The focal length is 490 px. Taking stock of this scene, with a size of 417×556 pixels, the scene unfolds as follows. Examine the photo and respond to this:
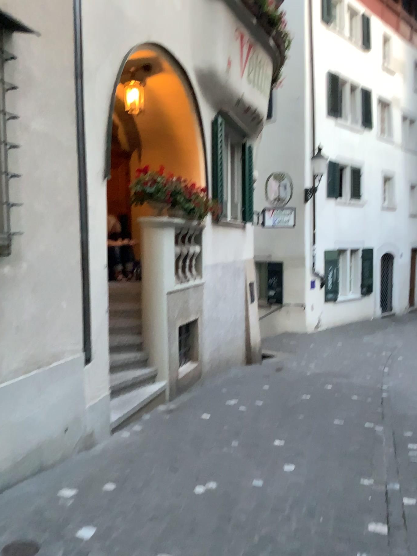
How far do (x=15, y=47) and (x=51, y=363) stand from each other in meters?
2.24

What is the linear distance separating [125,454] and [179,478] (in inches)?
24.8

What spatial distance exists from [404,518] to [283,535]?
36.1 inches

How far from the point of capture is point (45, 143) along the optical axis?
357cm

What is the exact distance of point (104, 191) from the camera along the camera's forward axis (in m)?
4.48

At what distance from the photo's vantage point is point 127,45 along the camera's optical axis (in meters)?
4.67

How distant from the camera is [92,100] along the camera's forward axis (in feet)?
13.9

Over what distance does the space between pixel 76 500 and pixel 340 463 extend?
2.18 metres

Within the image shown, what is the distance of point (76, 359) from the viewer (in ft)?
13.3

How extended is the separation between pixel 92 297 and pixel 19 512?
183 cm

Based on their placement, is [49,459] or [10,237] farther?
[49,459]

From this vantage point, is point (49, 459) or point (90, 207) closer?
point (49, 459)

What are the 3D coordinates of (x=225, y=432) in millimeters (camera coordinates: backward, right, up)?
(-4668, 165, -1473)

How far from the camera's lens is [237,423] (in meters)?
4.90

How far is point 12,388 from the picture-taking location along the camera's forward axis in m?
3.27

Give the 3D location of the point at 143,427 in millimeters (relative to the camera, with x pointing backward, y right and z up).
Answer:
(-4786, -639, -1467)

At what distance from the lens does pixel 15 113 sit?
3.28 meters

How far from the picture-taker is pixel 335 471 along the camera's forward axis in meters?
3.97

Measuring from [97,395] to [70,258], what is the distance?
130 centimetres

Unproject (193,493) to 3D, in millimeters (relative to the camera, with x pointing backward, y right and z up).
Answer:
(-3380, -102, -1494)

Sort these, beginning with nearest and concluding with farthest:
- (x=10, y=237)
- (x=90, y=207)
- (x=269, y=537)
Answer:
1. (x=269, y=537)
2. (x=10, y=237)
3. (x=90, y=207)

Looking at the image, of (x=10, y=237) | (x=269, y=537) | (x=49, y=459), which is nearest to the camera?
(x=269, y=537)
